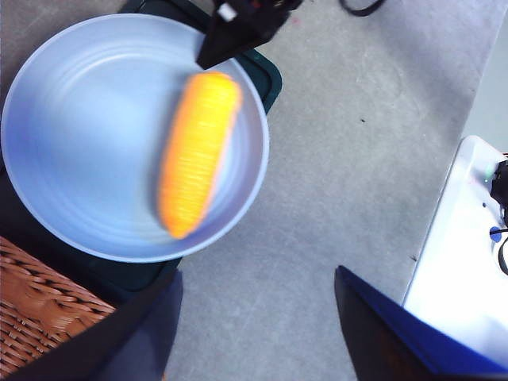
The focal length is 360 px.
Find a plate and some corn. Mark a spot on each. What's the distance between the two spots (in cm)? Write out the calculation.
Plate: at (72, 134), depth ≈ 30.6 cm
Corn: at (196, 150), depth ≈ 29.2 cm
Gap in the image plane ≈ 10.8 cm
Depth gap = 30.6 − 29.2 = 1.4 cm
Distance = √(gap in the image plane² + depth gap²) = √(10.8² + 1.4²) = 10.9 cm
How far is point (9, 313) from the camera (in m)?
0.262
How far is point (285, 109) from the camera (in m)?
0.383
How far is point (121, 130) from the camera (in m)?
0.320
